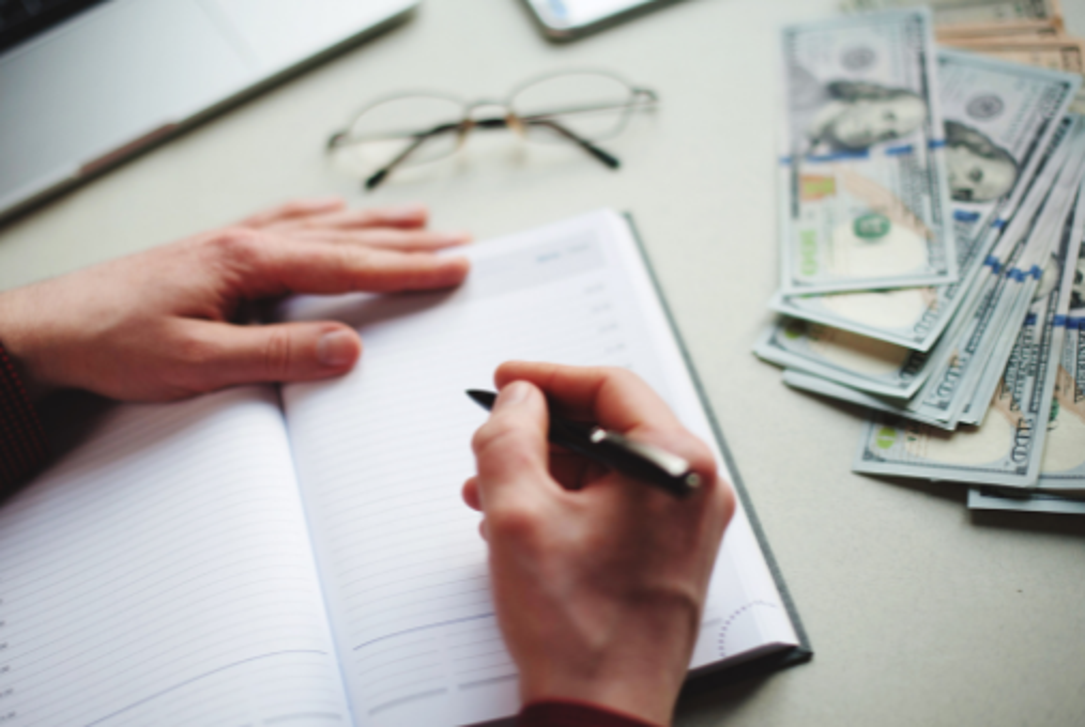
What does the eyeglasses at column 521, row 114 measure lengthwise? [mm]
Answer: 154 mm
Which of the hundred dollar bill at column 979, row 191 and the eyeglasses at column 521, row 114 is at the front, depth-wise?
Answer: the hundred dollar bill
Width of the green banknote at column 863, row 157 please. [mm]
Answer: 66 mm
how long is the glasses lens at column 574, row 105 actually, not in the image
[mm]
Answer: 57 mm
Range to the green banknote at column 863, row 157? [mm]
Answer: 323 mm
